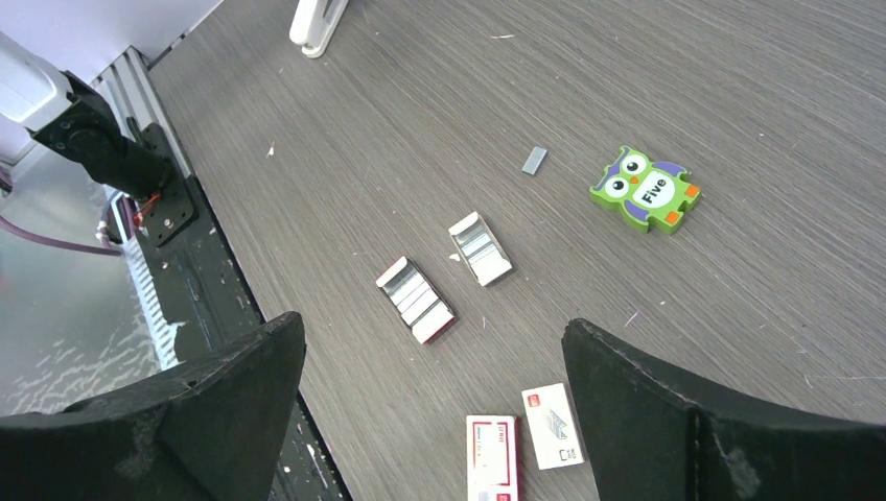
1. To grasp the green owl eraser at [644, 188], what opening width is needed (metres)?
0.066
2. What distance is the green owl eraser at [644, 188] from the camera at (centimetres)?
34.8
